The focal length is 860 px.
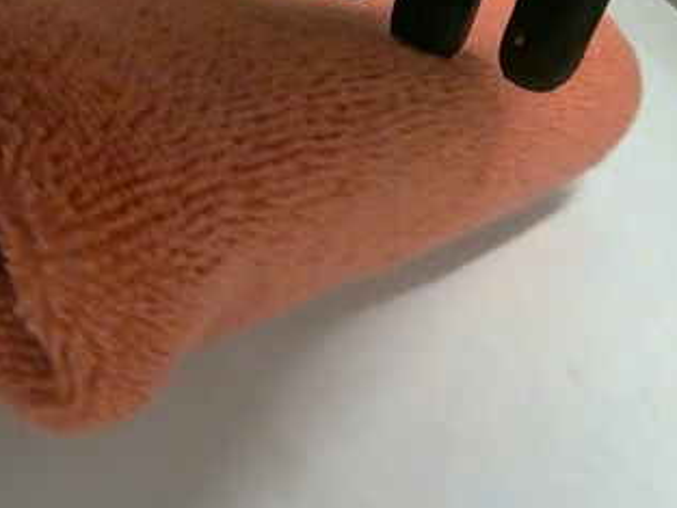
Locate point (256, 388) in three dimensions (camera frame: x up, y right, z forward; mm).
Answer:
(-24, -15, 154)

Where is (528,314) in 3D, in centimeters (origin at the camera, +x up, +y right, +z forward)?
(-1.4, 4.6, 21.8)

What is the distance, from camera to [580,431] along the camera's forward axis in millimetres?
199

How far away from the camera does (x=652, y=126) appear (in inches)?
14.53

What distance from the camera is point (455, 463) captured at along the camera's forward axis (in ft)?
0.557

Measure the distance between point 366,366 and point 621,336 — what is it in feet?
0.306

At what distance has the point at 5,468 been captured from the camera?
11.9cm

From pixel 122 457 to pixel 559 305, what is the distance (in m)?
0.134

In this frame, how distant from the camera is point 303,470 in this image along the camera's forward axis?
147mm

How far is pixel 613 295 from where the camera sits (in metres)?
0.250

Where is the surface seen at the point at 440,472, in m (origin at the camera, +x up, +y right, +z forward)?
(-0.040, 0.018, 0.166)

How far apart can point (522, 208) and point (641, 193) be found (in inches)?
3.19

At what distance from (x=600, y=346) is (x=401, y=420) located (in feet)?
0.263

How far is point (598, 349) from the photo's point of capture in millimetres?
226

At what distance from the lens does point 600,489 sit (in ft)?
0.624

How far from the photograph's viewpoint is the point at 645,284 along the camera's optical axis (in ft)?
0.871
